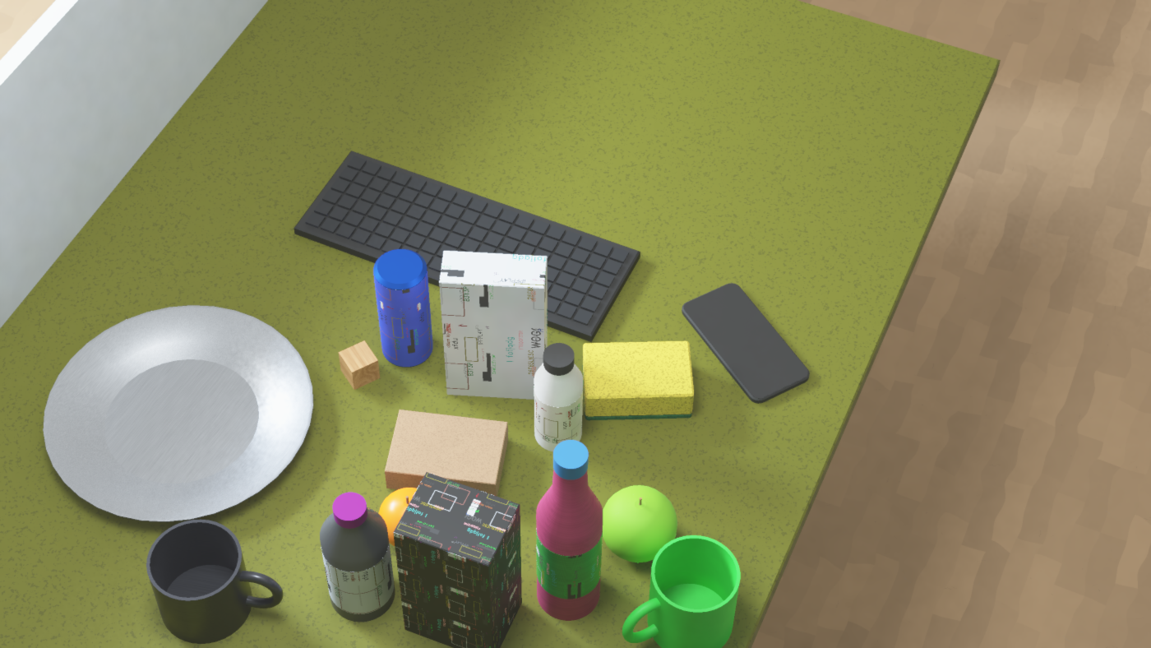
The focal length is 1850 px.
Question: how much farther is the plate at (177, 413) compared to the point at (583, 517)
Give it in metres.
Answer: 0.26 meters

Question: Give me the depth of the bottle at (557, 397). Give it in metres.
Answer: 1.79 meters

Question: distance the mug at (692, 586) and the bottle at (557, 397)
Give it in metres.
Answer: 0.22 meters

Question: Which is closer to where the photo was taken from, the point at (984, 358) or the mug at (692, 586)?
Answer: the mug at (692, 586)

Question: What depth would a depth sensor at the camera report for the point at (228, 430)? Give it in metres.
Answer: 1.87 meters

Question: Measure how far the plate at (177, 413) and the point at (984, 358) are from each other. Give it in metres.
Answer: 1.32 meters

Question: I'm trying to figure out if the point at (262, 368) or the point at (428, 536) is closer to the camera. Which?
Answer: the point at (428, 536)

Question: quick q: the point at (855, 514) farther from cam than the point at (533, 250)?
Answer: yes

